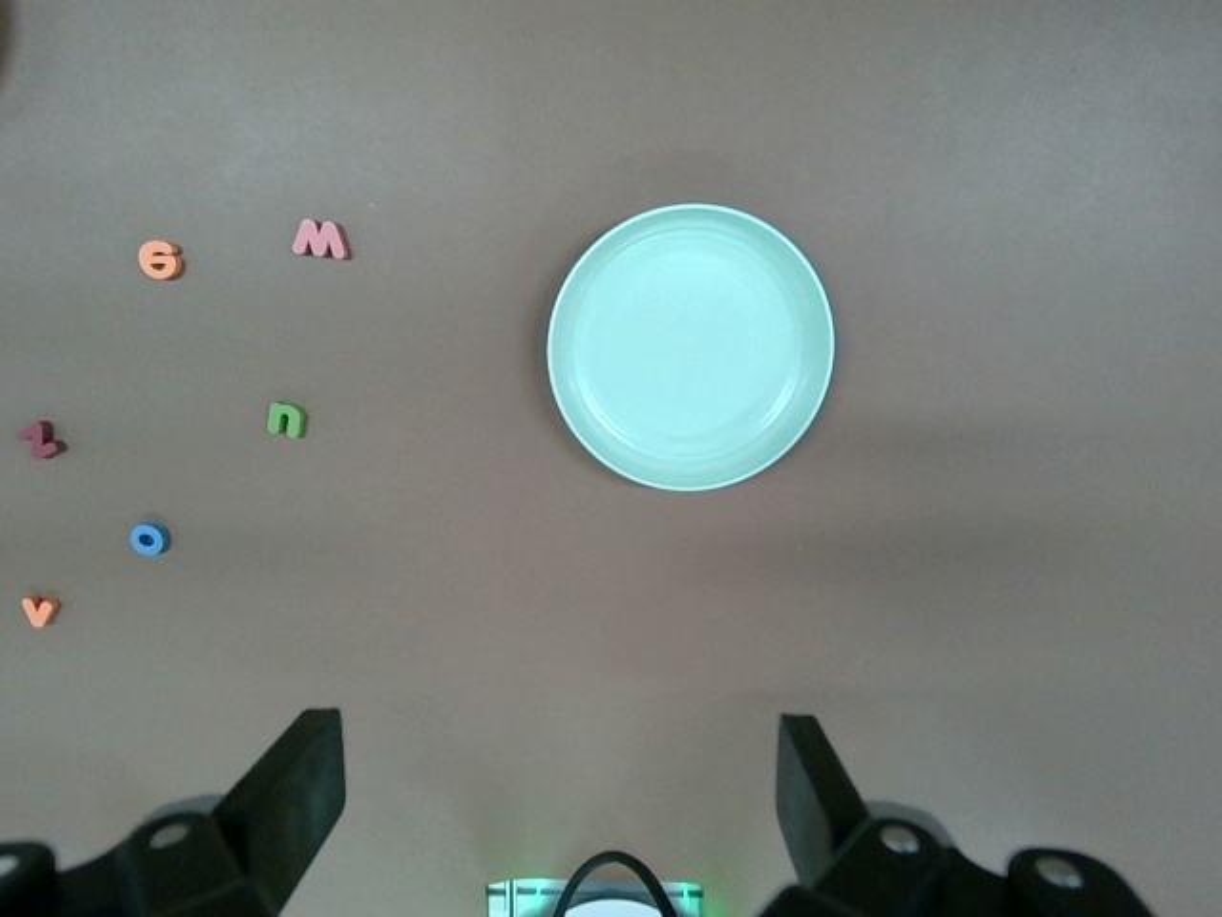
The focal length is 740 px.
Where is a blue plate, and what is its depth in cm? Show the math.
Position in the image: (690, 335)
Opposite edges: (548, 347), (833, 347)
Apparent span = 833 - 548 = 285 px
Physical span ≈ 19.7 cm
Depth = focal length × physical span / apparent span = 740 × 19.7 / 285 = 51.2 cm
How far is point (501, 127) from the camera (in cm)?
49.4
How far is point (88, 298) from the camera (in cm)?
52.3
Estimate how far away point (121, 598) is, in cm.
58.5
